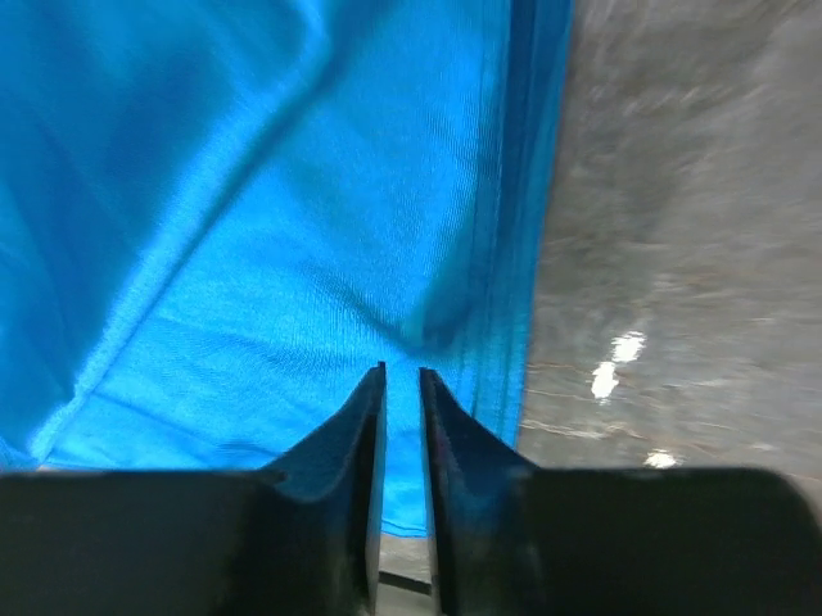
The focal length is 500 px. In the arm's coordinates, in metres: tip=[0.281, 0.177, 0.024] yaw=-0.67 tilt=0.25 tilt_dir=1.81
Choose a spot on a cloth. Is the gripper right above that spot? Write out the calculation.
Cloth: at (266, 198)
Spot straight below the gripper: (410, 348)
Gap right in the picture ≈ -0.038 m
Gap up in the picture ≈ 0.051 m
Picture right, in the arm's axes = (cos(yaw), sin(yaw)) = (cos(-0.67), sin(-0.67)) = (0.784, -0.621)
Picture up, in the arm's axes = (-sin(yaw), cos(yaw)) = (0.621, 0.784)
Move = gap right × picture right + gap up × picture up = -0.038 × (0.784, -0.621) + 0.051 × (0.621, 0.784) = (0.002, 0.064) m
Target = tip + move = (0.281, 0.177) + (0.002, 0.064) = (0.283, 0.241) m
Length of the move = √(0.002² + 0.064²) = 0.064 m
Lined up (within 0.02 m)? 0.064 ≥ 0.02, so no
